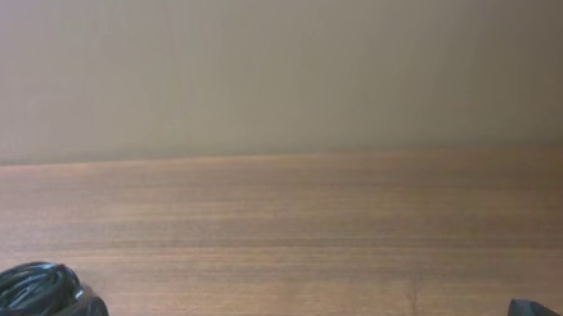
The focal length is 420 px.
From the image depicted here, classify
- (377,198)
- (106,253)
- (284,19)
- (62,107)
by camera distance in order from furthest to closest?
(62,107) → (284,19) → (377,198) → (106,253)

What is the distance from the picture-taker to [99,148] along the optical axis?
2.245ft

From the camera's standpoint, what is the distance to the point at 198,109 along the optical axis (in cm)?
63.8

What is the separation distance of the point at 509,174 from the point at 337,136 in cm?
24.4

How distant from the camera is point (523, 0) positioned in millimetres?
520

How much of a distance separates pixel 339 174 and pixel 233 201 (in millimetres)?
146

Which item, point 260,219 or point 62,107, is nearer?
point 260,219

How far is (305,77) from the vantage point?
59.9cm

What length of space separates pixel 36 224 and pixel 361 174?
0.41 m

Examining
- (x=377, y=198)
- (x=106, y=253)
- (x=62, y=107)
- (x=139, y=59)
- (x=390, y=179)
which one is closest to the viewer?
(x=106, y=253)

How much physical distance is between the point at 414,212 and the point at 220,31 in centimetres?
35.6

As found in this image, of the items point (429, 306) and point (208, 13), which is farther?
point (208, 13)

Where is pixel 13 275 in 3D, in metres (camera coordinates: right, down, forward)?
(-0.233, 0.103, 0.379)

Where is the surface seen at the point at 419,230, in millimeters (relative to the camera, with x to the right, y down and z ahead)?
(144, 76, 423)

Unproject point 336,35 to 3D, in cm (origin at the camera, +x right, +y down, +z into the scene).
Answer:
(7.6, -16.8, 56.9)

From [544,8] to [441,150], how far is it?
22.7cm

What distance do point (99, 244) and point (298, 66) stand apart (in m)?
0.34

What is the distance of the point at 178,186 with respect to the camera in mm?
569

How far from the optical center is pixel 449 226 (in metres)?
0.42

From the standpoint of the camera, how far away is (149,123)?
0.66m

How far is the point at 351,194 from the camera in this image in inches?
19.83

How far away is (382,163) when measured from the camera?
572 millimetres

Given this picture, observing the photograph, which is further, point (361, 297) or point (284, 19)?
point (284, 19)
